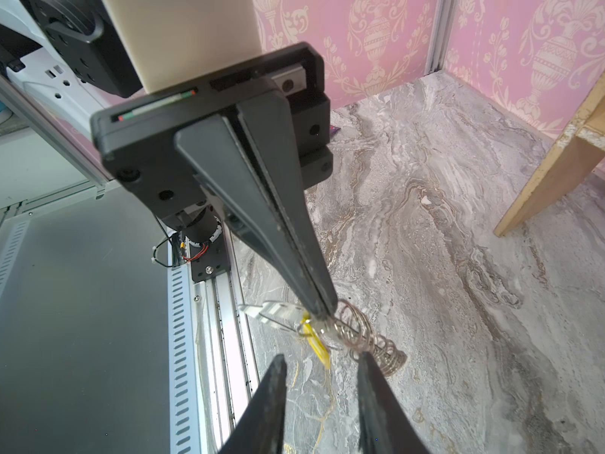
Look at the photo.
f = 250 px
(1) Find the depth of the point at (214, 68). Measure in centimetres.
Solution: Roughly 11.0cm.
(2) Estimate depth: the point at (76, 60). Measure in centimetres.
Solution: 18.8cm from the camera.
(3) the point at (391, 17) further than 33cm from cam
Reply YES or NO.
Solution: YES
(4) Say whether the point at (418, 71) is located less than 50cm from the camera that shot this. Reply YES or NO.
Solution: NO
(5) What's the distance between the point at (214, 68) and the point at (391, 17), in centimetres?
Solution: 76.4cm
(6) I want the one farther from the camera, the point at (528, 239) or the point at (496, 167).
Solution: The point at (496, 167) is further away.
(7) How much distance separates the camera from the point at (537, 350), in centimetres?
Solution: It's 32.7cm away.
